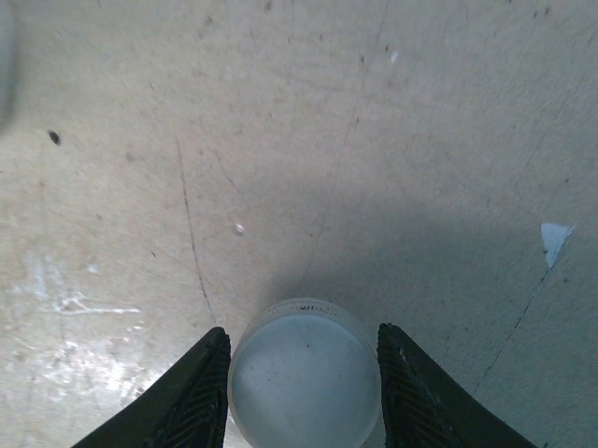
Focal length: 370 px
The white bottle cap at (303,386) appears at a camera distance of 0.090 m.
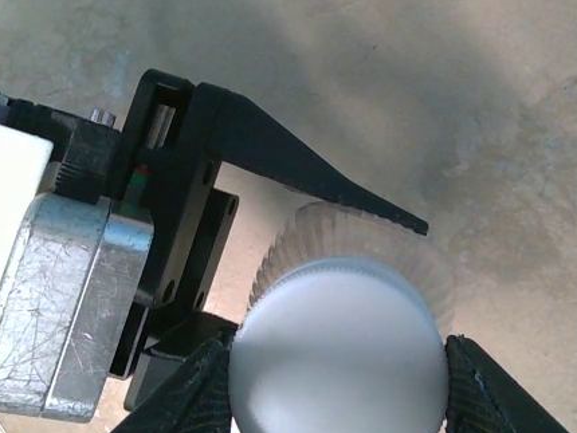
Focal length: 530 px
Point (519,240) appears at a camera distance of 0.280 m.
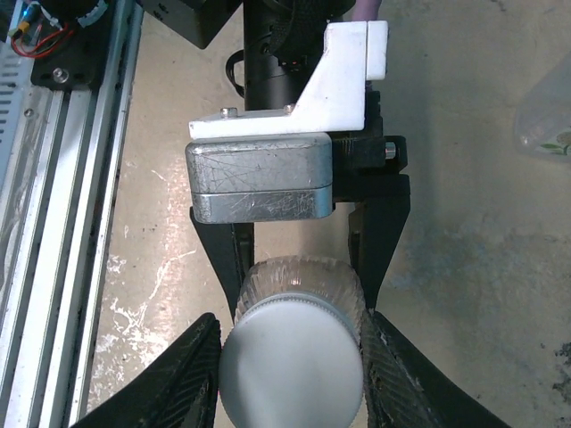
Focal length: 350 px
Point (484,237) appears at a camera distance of 0.295 m.
